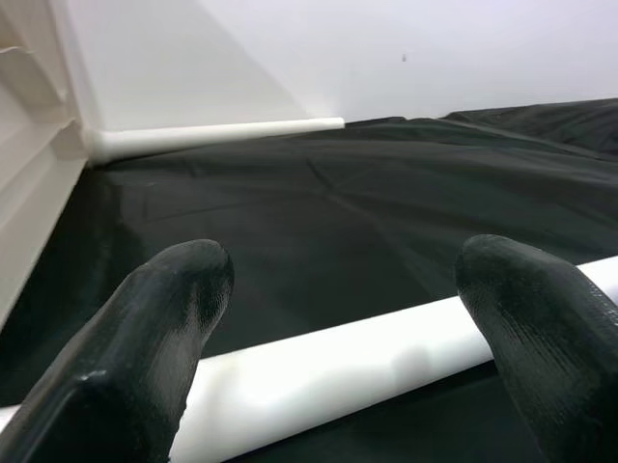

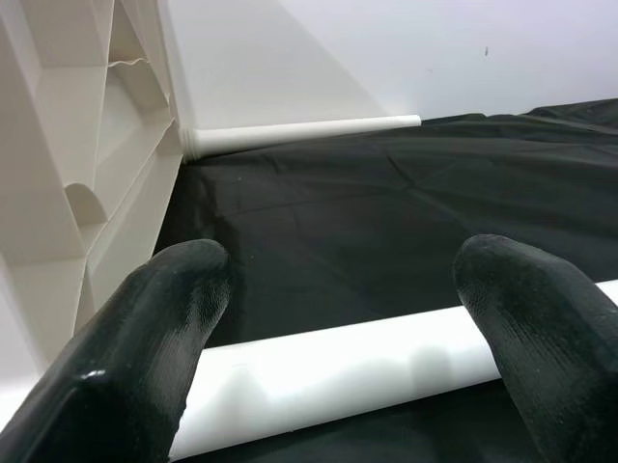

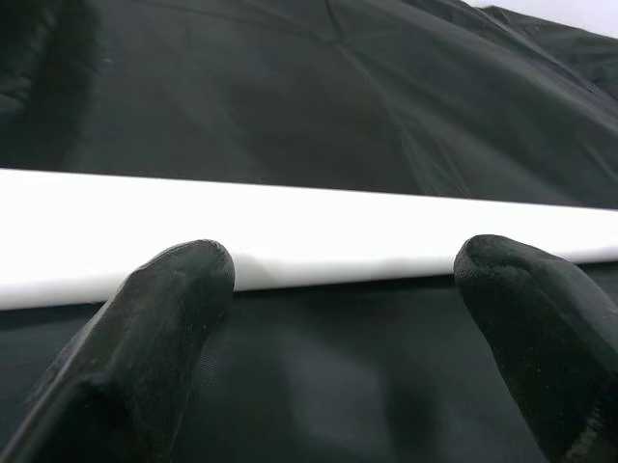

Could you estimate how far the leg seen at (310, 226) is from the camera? 0.129 meters or so.
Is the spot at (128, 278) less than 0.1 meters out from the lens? yep
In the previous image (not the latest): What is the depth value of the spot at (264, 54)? Roughly 0.594 meters from the viewpoint.
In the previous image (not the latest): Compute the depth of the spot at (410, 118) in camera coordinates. The spot at (410, 118) sits about 0.658 meters away.
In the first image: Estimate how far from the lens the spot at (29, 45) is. Around 0.377 meters.
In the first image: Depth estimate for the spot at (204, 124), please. 0.612 meters.
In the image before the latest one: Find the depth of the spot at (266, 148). That's 0.571 meters.
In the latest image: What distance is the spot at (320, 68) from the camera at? That's 0.260 meters.
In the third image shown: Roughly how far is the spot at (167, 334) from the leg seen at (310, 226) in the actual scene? They're about 0.072 meters apart.
